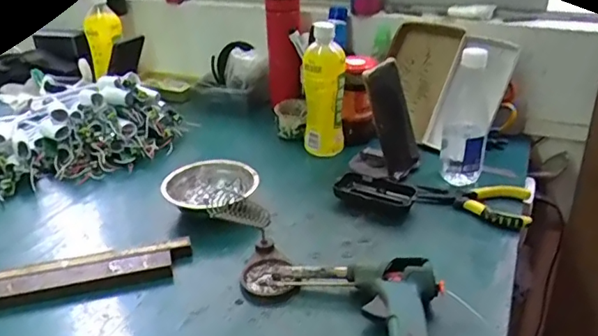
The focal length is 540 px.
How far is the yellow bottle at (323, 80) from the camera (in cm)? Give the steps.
Edges: (323, 20), (323, 157)
True size ≈ 21.3 cm
Size in the image = 157 − 20 = 137 px
Distance = focal length × true size ÷ size in the image = 540 × 21.3 ÷ 137 = 84.0 cm
